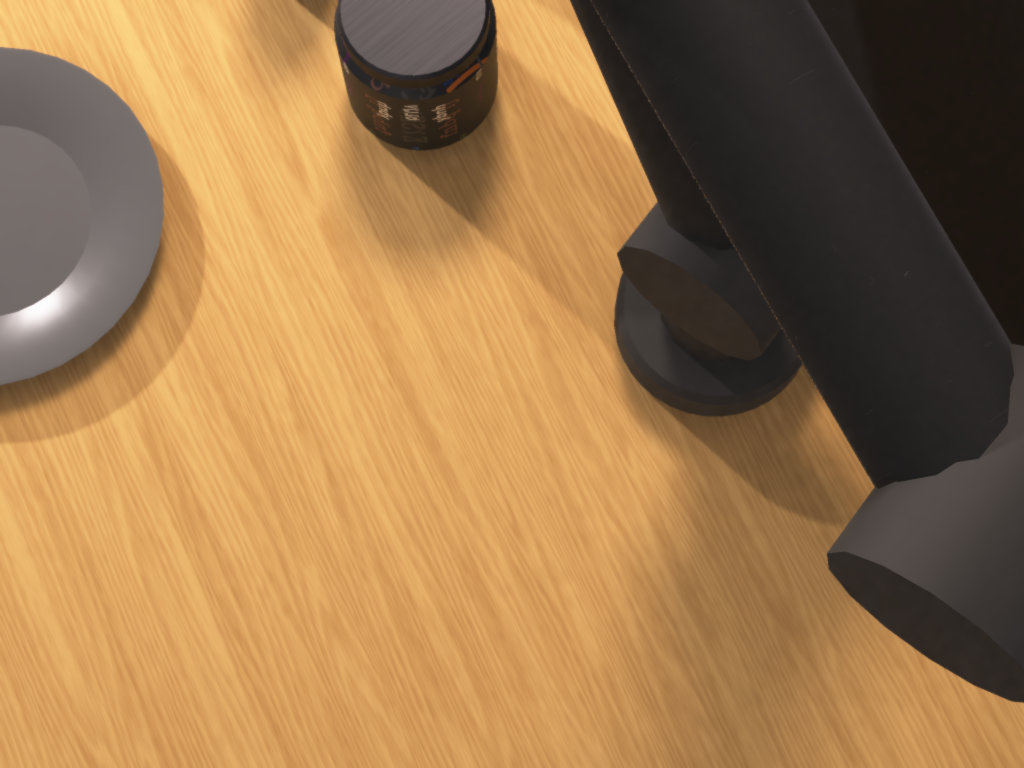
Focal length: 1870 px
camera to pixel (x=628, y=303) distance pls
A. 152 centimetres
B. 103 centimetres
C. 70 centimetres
B
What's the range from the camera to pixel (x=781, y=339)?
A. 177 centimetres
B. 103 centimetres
B
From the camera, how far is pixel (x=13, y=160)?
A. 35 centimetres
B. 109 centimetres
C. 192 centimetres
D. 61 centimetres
B
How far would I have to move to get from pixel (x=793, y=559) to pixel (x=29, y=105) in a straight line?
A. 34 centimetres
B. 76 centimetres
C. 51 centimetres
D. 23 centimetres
C
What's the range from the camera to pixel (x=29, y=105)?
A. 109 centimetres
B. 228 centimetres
A
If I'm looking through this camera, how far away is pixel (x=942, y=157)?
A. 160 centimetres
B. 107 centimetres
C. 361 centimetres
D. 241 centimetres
A
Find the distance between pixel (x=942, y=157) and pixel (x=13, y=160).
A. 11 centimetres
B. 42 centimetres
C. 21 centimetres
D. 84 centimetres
D
